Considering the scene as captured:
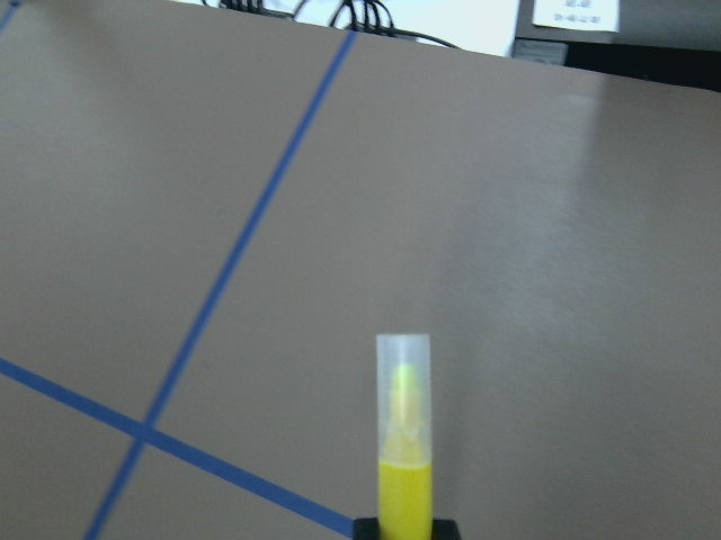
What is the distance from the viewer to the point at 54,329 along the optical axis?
425 mm

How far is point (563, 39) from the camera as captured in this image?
485 mm

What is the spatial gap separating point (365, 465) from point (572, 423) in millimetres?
136

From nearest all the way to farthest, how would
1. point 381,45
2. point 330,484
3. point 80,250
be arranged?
point 330,484 < point 80,250 < point 381,45

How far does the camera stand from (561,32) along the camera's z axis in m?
0.49

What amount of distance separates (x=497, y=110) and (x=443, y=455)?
0.29 metres

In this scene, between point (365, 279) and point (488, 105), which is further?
point (488, 105)

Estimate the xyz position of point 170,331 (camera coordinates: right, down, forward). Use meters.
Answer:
(-0.149, 0.050, 0.407)

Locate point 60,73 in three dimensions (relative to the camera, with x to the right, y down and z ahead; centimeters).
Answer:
(-33.4, -21.6, 57.5)

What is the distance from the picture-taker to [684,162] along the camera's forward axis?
1.323ft

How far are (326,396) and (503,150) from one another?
248 mm

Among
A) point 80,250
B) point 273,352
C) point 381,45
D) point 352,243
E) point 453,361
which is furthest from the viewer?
point 381,45

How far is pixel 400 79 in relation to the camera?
49.1 centimetres

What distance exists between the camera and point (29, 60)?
59.5cm

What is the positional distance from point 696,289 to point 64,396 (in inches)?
18.37

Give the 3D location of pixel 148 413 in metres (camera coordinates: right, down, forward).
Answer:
(-0.155, 0.106, 0.379)

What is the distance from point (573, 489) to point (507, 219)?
195mm

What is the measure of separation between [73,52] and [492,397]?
0.58 metres

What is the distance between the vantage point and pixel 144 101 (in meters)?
0.53

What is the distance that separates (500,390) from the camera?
0.35 meters

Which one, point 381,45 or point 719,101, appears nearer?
point 719,101

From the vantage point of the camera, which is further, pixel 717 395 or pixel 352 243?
pixel 352 243

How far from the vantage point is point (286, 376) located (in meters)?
0.38
